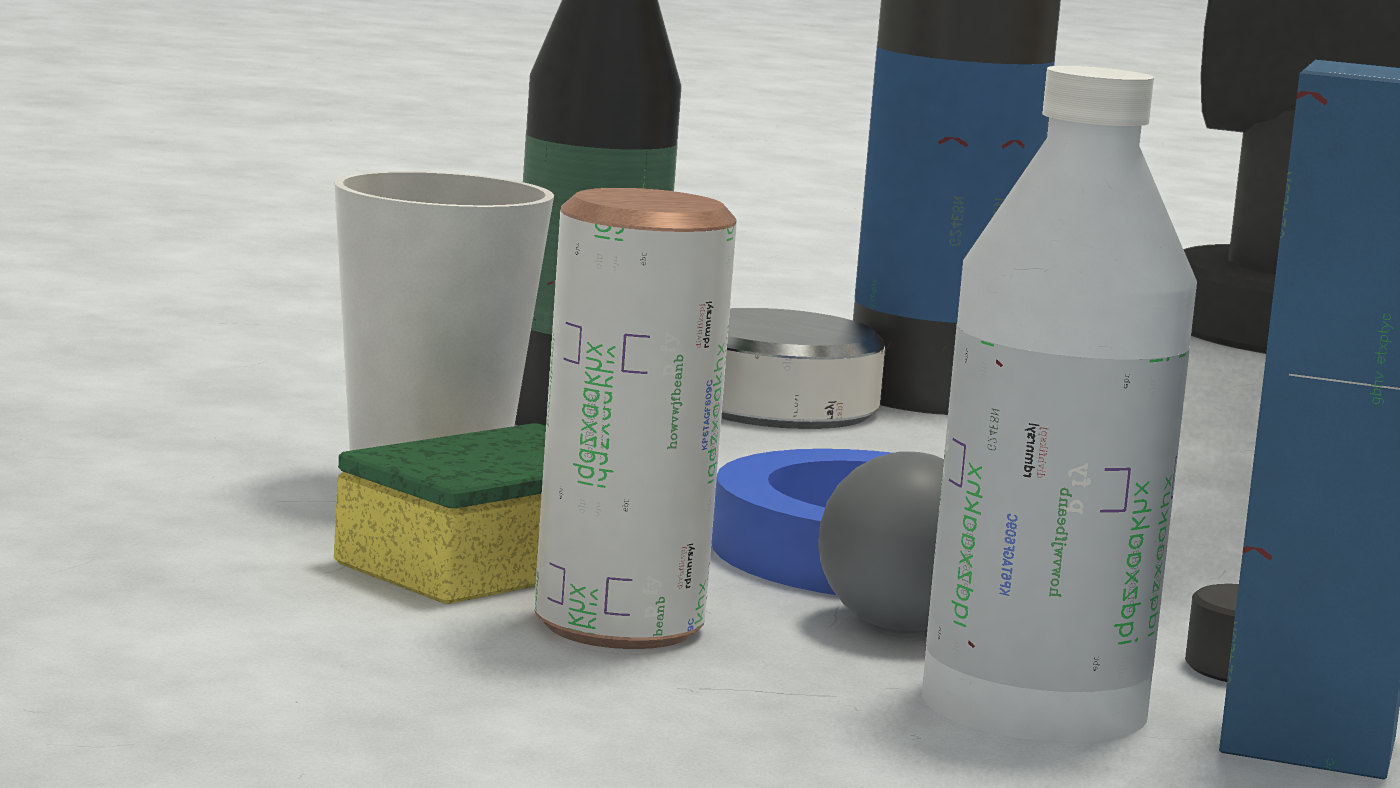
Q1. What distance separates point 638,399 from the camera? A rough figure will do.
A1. 87cm

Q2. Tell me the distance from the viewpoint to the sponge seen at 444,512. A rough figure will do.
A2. 91cm

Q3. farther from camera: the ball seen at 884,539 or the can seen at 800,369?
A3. the can

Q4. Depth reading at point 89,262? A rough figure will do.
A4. 144cm

